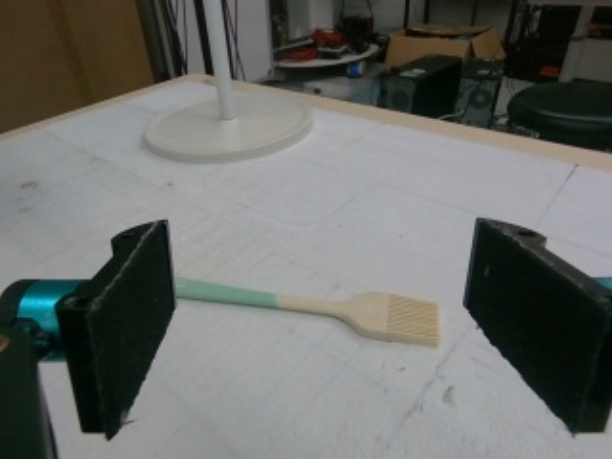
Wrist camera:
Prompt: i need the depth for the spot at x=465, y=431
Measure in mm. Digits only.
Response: 193

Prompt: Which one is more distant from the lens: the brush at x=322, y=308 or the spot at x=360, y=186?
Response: spot at x=360, y=186

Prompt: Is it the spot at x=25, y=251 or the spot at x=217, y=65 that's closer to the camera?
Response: spot at x=25, y=251

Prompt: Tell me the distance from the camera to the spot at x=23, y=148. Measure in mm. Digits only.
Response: 496

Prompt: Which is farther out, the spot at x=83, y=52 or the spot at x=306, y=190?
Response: spot at x=83, y=52

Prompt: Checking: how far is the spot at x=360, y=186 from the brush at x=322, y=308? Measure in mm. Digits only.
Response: 157

